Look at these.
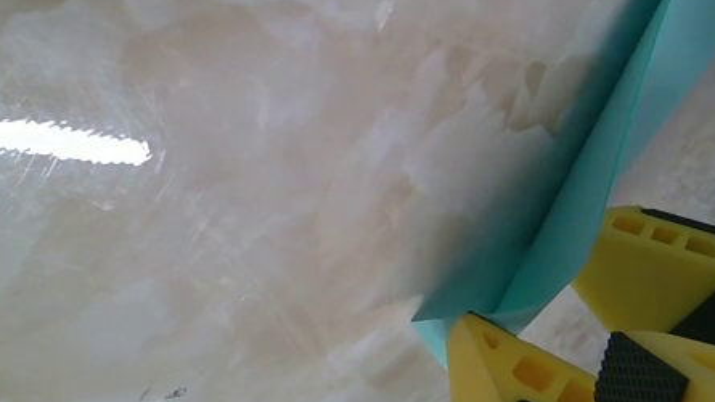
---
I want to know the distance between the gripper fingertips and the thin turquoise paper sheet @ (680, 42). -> 19 cm
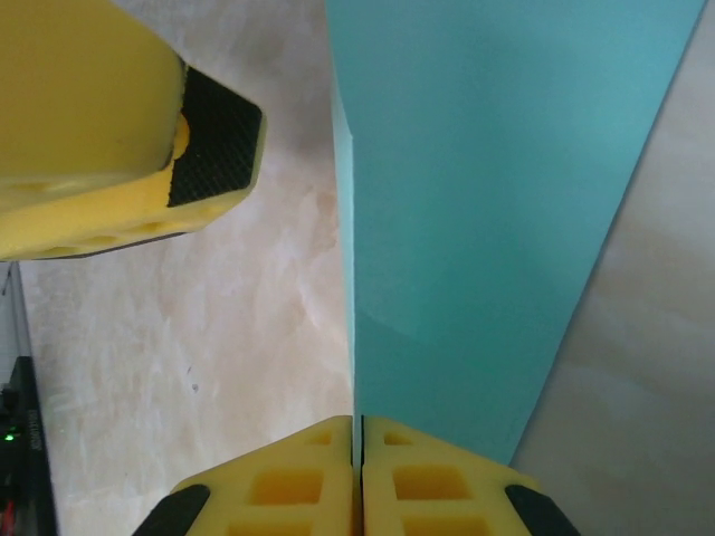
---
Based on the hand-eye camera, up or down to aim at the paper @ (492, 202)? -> up
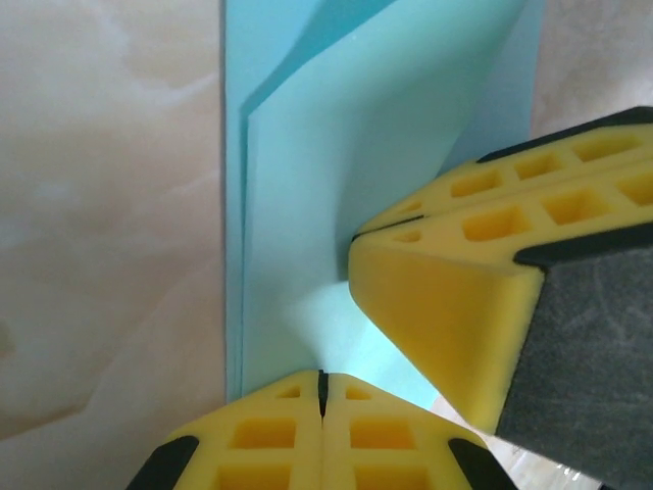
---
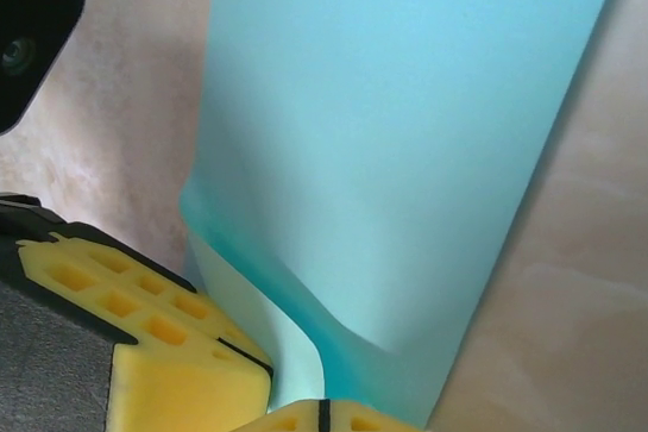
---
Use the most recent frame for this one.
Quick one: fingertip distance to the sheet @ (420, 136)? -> 6 cm
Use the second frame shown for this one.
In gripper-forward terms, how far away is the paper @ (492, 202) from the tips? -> 3 cm
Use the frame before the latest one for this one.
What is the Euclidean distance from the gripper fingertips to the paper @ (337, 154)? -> 5 cm
